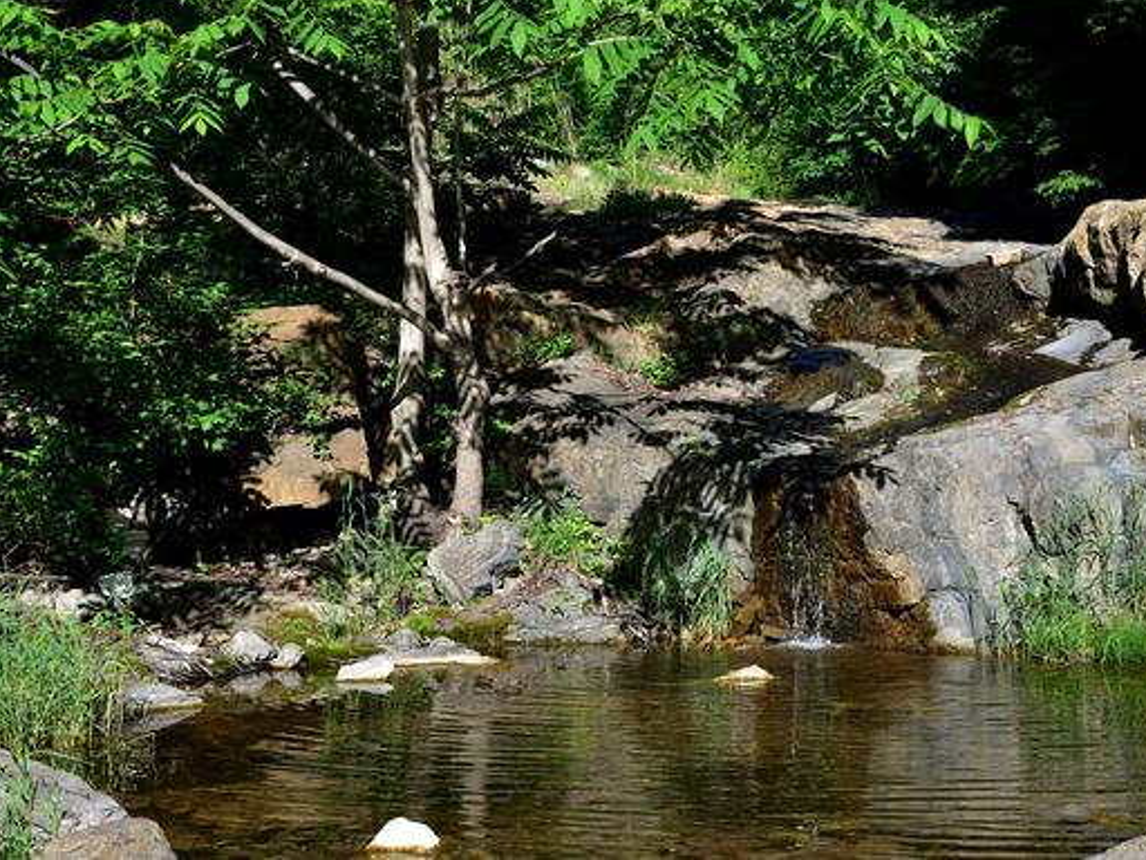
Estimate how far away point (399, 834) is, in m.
5.895
